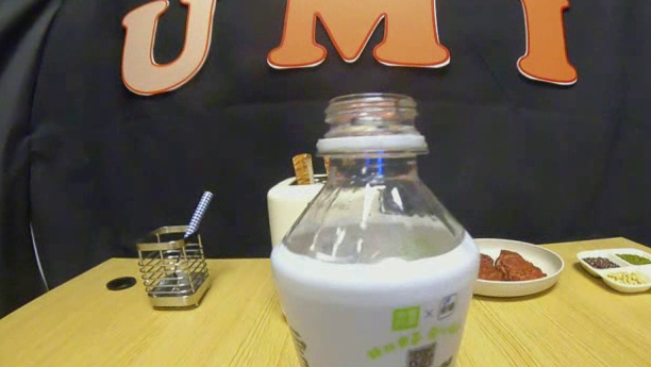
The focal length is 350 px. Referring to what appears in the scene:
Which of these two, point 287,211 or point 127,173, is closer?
point 287,211

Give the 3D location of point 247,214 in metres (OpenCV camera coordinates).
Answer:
(-0.152, 0.064, 0.661)

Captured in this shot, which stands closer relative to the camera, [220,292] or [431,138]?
[220,292]

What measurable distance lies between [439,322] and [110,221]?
0.835 meters

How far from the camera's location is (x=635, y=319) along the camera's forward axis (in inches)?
9.36

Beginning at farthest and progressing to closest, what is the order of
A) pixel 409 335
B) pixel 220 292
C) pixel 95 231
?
pixel 95 231 > pixel 220 292 > pixel 409 335

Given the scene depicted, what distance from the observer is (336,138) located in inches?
3.70

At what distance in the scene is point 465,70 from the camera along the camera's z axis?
601mm

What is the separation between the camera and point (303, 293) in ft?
0.262

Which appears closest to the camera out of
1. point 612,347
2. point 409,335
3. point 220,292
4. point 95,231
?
point 409,335

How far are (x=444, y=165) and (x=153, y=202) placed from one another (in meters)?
0.599

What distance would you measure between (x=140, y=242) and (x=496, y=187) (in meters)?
0.613

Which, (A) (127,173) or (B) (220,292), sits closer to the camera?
(B) (220,292)

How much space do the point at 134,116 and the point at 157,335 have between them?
0.560 m

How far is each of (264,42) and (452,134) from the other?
0.416 m

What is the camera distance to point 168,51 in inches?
25.93

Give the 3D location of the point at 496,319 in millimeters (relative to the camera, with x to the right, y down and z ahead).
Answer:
(175, 160, 304)

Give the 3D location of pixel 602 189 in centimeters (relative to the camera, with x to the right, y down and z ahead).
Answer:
(61.6, -0.9, 60.6)

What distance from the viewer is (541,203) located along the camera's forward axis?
617 millimetres

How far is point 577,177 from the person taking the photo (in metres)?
0.607

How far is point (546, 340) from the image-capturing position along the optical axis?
246mm

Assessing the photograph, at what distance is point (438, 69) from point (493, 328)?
0.523 meters

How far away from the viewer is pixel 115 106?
0.682 m
